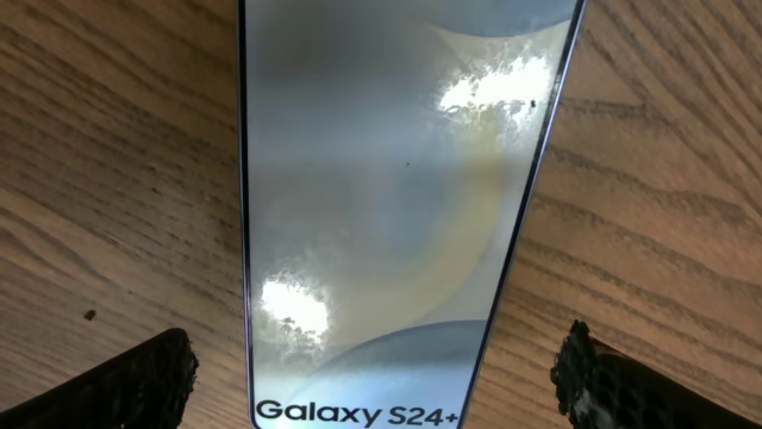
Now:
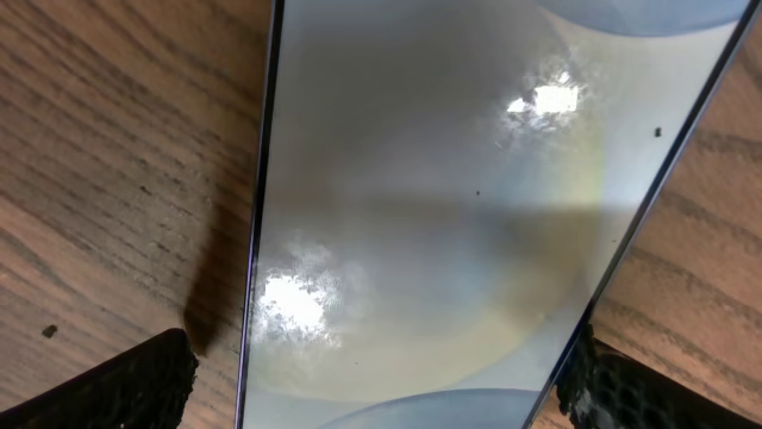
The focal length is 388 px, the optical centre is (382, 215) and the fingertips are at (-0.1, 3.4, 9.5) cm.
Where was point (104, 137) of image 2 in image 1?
[120, 153]
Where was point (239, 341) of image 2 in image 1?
[242, 306]
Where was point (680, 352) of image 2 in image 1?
[599, 279]
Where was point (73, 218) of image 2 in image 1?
[101, 219]
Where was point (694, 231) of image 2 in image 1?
[587, 179]
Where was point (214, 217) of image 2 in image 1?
[211, 207]
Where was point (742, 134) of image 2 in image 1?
[606, 99]
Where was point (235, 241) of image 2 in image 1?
[229, 224]
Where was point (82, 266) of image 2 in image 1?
[111, 258]
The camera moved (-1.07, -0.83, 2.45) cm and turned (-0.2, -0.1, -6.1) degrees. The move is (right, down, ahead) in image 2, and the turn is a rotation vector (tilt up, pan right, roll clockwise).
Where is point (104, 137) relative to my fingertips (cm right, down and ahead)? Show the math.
In image 1: (120, 153)
Lens distortion: small
With the camera's turn undone = (120, 153) rotated by (0.2, 0.1, 6.1) degrees = (129, 124)
Shift in x = 129 − 104 = 25 px
Pixels from centre = 129 − 382 = -253 px
Depth = (focal length × move right − pixels from centre × move ahead) ÷ shift = (388 × (-1.07) − (-253) × 2.45) ÷ 25 = (-415.16 − (-619.85)) ÷ 25 = 204.69 ÷ 25 = 8.2 cm
Right of the camera = (x − centre x) × depth ÷ focal length = (104 − 382) × 8.2 ÷ 388 = -5.9 cm
Down from the camera = (y − centre y) × depth ÷ focal length = (137 − 215) × 8.2 ÷ 388 = -1.6 cm
Offset = (right, down, depth) − fingertips = (-5.9, -1.6, 8.2) − (-0.1, 3.4, 9.5) = (-5.8, -5.0, -1.3) cm
Between the fingers? no
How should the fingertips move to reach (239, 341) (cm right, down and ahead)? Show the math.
In image 1: (242, 306)
Lens distortion: small
With the camera's turn undone = (242, 306) rotated by (0.2, 0.1, 6.1) degrees = (234, 289)
Shift in y = 289 − 341 = -52 px
Pixels from centre = 289 − 215 = 74 px
Depth = (focal length × move down − pixels from centre × move ahead) ÷ shift = (388 × (-0.83) − 74 × 2.45) ÷ (-52) = (-322.04 − 181.3) ÷ (-52) = -503.34 ÷ (-52) = 9.7 cm
Right of the camera = (x − centre x) × depth ÷ focal length = (239 − 382) × 9.7 ÷ 388 = -3.6 cm
Down from the camera = (y − centre y) × depth ÷ focal length = (341 − 215) × 9.7 ÷ 388 = 3.1 cm
Offset = (right, down, depth) − fingertips = (-3.6, 3.1, 9.7) − (-0.1, 3.4, 9.5) = (-3.5, -0.3, 0.2) cm
Between the fingers? maybe
